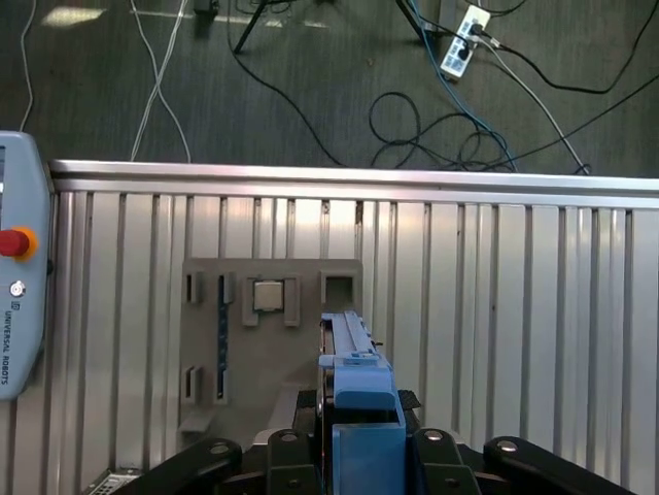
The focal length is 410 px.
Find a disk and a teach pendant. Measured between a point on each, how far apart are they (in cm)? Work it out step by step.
Disk: pixel (359, 384), depth: about 12.5 cm
Teach pendant: pixel (21, 268), depth: about 44.4 cm
Offset across the image: about 34.7 cm
Depth offset = 44.4 - 12.5 = 31.9 cm
Total distance = sqrt(offset across the image^2 + depth offset^2) = sqrt(34.7^2 + 31.9^2) = 47.1 cm
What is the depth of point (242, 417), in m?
0.464
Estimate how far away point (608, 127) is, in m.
1.341
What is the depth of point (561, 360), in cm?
47.7
